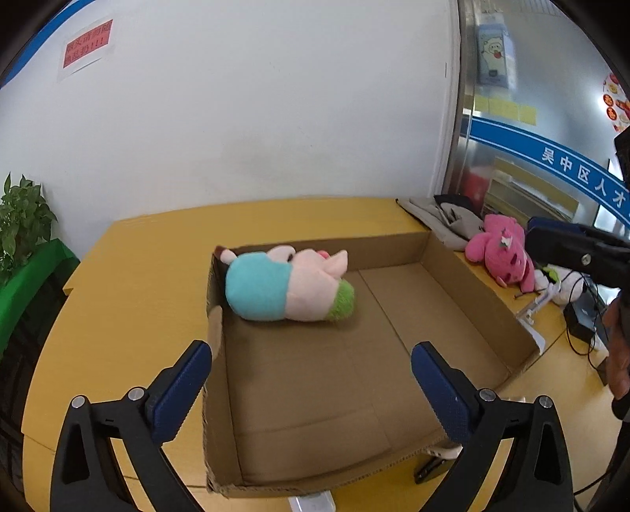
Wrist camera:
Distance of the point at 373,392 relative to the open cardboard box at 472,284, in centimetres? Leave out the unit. 26.2
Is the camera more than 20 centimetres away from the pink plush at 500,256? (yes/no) Yes.
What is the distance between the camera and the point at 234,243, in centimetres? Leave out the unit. 55.0
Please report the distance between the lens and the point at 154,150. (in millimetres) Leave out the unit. 579
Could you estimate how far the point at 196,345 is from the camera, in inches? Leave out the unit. 3.8
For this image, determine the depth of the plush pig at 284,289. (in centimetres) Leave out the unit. 28.8
